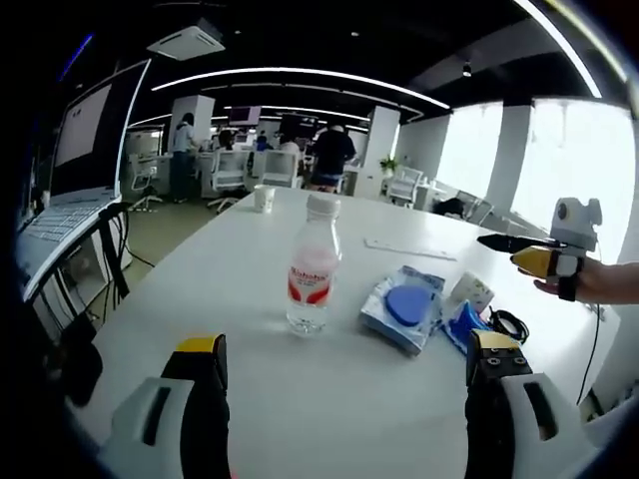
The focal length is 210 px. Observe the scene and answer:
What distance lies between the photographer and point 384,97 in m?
4.335

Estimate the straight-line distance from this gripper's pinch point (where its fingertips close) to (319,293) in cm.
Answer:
9.5

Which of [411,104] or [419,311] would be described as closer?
[419,311]

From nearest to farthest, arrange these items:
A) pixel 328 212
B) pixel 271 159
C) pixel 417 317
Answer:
pixel 328 212
pixel 417 317
pixel 271 159

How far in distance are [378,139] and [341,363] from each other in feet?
19.518

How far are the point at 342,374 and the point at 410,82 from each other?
4670 mm

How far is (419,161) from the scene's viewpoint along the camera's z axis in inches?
188.83

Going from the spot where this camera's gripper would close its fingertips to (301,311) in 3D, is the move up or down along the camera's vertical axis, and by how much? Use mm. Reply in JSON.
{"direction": "down", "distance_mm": 25}

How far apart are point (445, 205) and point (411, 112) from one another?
3.919m

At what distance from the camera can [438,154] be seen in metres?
4.048

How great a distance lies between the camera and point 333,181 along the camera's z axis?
8.651 feet

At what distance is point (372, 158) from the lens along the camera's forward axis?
17.632ft

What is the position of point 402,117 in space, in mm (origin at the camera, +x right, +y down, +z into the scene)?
(1875, -3845, 5264)

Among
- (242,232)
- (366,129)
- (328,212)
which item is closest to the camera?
(328,212)

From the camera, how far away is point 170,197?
106.19 inches

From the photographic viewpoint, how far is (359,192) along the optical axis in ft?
10.699

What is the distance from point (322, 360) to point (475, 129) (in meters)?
4.360

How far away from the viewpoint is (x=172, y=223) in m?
2.045

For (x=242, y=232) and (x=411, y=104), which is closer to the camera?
(x=242, y=232)

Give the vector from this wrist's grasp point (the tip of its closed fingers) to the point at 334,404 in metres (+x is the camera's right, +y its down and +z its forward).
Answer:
(-0.003, 0.114, 0.050)

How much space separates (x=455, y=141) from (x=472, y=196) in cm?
198.9

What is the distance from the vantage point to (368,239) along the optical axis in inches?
23.41

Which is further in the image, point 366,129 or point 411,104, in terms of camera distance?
point 366,129

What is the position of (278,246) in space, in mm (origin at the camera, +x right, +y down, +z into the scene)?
(-140, 2, 465)

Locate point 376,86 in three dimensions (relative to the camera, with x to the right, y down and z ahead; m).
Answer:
(0.865, -3.752, 3.867)

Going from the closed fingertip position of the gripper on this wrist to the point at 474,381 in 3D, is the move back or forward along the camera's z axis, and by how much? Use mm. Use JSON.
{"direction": "back", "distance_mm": 61}

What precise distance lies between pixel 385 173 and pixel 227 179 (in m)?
2.611
